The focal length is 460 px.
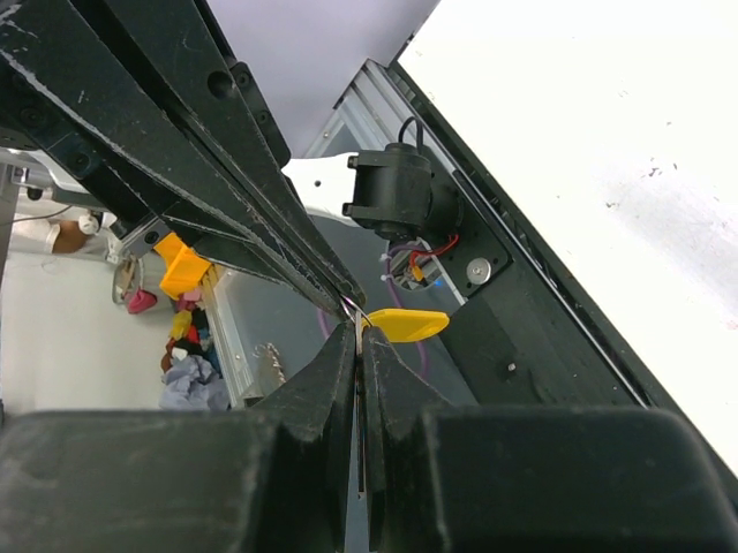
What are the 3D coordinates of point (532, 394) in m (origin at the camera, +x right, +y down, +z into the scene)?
(0.161, 0.117, 0.441)

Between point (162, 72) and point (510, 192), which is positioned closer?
point (162, 72)

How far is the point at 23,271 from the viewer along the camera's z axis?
2.388 metres

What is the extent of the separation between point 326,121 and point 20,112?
0.637 meters

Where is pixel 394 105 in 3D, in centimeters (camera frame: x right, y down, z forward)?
(3.9, -23.4, 62.4)

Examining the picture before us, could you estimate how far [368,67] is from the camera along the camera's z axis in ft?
2.191

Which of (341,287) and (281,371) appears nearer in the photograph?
(341,287)

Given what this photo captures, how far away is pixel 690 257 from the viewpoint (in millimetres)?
364

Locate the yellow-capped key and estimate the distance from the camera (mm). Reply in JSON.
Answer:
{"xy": [405, 325], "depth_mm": 166}

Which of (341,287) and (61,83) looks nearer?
(61,83)

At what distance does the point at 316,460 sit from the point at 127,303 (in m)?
2.831

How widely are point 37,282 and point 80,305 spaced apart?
240 millimetres

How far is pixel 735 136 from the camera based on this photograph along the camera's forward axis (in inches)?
13.84

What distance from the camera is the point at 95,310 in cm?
247.8

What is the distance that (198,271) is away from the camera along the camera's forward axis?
94.2cm

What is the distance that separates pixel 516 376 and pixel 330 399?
0.411 metres

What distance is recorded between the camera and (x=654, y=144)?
39.1cm

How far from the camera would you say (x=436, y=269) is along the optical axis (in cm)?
53.7
